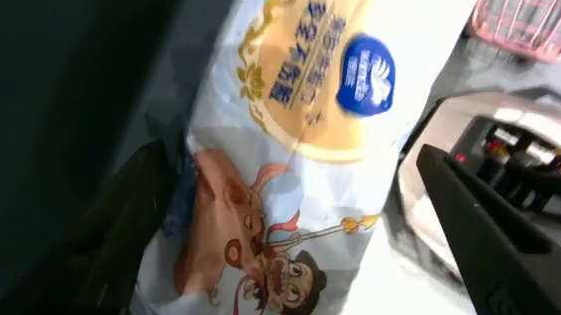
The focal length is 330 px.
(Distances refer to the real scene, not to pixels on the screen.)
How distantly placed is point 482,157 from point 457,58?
1.038 feet

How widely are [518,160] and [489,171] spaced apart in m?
0.089

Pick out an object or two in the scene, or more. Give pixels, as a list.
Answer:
- pack [290,173]

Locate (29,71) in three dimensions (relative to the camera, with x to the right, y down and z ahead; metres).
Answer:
(-0.183, -0.062, 0.230)

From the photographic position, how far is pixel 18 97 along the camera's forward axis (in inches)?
9.00

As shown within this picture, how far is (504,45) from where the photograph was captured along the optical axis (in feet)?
3.066

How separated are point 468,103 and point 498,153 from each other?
147 millimetres

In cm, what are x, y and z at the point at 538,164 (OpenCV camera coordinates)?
(64.6, 1.9, 82.9)

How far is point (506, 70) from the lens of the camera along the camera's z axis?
971mm

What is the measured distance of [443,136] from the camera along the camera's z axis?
0.821m

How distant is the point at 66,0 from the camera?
0.234 m

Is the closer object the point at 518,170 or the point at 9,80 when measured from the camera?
the point at 9,80

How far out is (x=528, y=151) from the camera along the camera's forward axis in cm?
84.1

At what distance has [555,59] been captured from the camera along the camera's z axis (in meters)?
0.930

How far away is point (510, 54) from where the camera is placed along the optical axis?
987mm

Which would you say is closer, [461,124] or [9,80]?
[9,80]

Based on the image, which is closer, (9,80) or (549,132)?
(9,80)

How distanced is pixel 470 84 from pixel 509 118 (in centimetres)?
19.3
